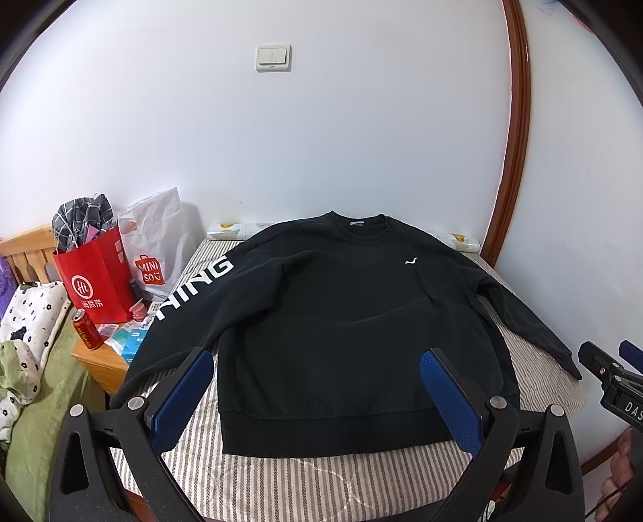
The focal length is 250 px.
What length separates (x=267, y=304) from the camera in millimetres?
444

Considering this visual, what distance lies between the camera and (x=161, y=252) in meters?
0.583

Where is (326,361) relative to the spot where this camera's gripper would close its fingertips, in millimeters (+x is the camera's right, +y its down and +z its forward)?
(16, 96, 233)

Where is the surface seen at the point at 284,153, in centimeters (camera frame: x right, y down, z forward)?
(-8.5, -32.4, 60.5)

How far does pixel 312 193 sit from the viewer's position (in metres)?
0.667

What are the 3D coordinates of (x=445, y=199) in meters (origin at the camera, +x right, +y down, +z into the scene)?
(0.411, -0.242, 0.690)

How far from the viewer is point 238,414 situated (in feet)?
0.891

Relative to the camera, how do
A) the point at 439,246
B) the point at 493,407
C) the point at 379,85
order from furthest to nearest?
the point at 439,246 → the point at 379,85 → the point at 493,407

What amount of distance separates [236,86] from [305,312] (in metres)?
0.604

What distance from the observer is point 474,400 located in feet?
0.211

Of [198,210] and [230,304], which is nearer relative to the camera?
[230,304]

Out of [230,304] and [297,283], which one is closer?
[230,304]

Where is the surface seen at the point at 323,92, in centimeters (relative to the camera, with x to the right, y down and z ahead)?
(1.9, -48.2, 52.3)

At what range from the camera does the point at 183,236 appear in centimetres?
63.0

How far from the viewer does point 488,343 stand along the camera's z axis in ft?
1.173

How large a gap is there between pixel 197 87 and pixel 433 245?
0.812 m

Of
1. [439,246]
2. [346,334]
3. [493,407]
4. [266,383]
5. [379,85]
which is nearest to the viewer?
[493,407]

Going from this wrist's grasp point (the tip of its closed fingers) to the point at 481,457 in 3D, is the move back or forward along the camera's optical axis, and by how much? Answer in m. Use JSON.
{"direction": "back", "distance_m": 0.089}

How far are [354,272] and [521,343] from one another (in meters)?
0.446

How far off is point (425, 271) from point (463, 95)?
1.896 feet

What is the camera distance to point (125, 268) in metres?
0.585

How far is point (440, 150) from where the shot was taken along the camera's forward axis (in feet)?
1.998

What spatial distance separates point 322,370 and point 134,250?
1.973ft

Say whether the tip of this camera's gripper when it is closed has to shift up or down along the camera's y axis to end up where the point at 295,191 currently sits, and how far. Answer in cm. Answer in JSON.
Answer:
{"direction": "up", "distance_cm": 26.8}

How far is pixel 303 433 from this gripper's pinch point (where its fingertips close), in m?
0.211

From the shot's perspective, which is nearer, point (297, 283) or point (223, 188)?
point (297, 283)

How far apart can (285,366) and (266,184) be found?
1.616 ft
